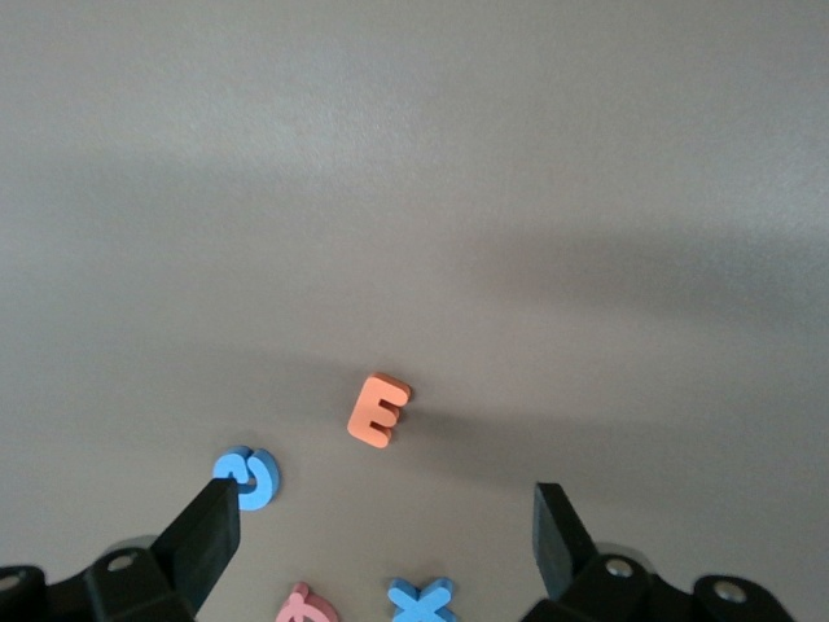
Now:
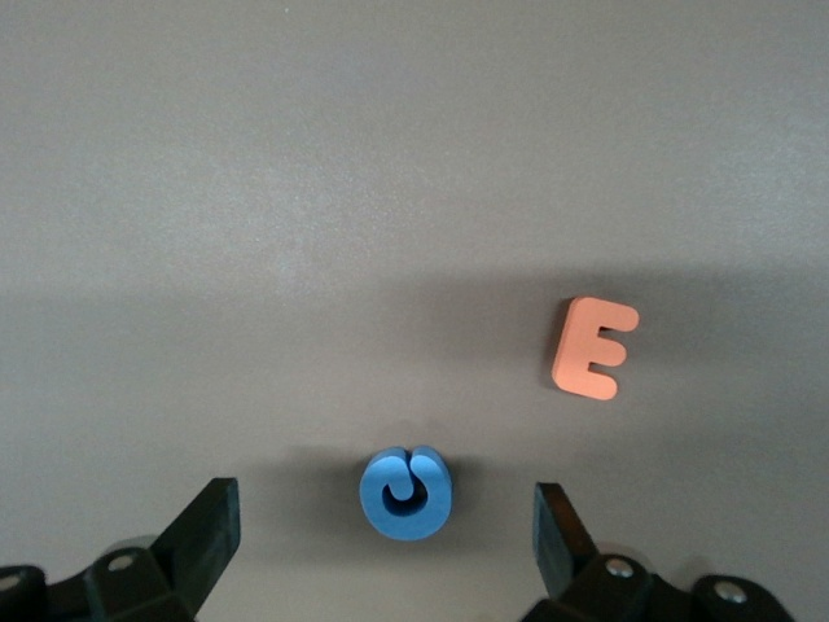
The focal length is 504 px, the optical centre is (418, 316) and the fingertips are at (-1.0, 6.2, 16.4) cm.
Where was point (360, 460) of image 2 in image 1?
[219, 449]
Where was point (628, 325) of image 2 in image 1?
[400, 402]
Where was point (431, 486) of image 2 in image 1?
[260, 478]
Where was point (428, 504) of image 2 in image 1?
[256, 489]
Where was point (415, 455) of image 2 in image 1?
[252, 456]
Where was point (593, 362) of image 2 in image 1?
[374, 421]
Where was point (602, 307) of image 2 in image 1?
[382, 386]
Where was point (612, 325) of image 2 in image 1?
[388, 399]
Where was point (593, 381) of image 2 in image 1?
[373, 434]
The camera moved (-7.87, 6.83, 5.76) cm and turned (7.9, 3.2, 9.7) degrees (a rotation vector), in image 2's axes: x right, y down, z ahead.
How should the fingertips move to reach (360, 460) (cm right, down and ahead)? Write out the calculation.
Same point in image 1: (219, 449)
Lens distortion: small
Without the rotation = (219, 449) rotated by (-7.9, -3.2, -9.7) degrees = (208, 568)
Disparity in x = 208 - 360 = -152 px
Pixels from centre = 208 - 418 = -210 px
Depth = (focal length * move right - pixels from centre * move ahead) / disparity = (504 * (-7.87) - (-210) * 5.76) / (-152) = (-3966.48 - (-1209.6)) / (-152) = -2756.88 / (-152) = 18.1 cm
Right of the camera = (x - centre x) * depth / focal length = (360 - 418) * 18.1 / 504 = -2.1 cm
Down from the camera = (y - centre y) * depth / focal length = (460 - 316) * 18.1 / 504 = 5.2 cm
Offset = (right, down, depth) - fingertips = (-2.1, 5.2, 18.1) - (-1.0, 6.2, 16.4) = (-1.1, -1.0, 1.7) cm
Would the fingertips close on that exact spot? no
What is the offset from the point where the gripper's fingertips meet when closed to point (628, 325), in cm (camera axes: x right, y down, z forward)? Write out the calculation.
Same point in image 1: (400, 402)
Lens distortion: small
Without the rotation = (400, 402) rotated by (-7.9, -3.2, -9.7) degrees = (392, 480)
Disparity in x = 392 - 628 = -236 px
Pixels from centre = 392 - 418 = -26 px
Depth = (focal length * move right - pixels from centre * move ahead) / disparity = (504 * (-7.87) - (-26) * 5.76) / (-236) = (-3966.48 - (-149.76)) / (-236) = -3816.72 / (-236) = 16.2 cm
Right of the camera = (x - centre x) * depth / focal length = (628 - 418) * 16.2 / 504 = 6.8 cm
Down from the camera = (y - centre y) * depth / focal length = (325 - 316) * 16.2 / 504 = 0.3 cm
Offset = (right, down, depth) - fingertips = (6.8, 0.3, 16.2) - (-1.0, 6.2, 16.4) = (7.8, -5.9, -0.2) cm
Would the fingertips close on that exact spot? no
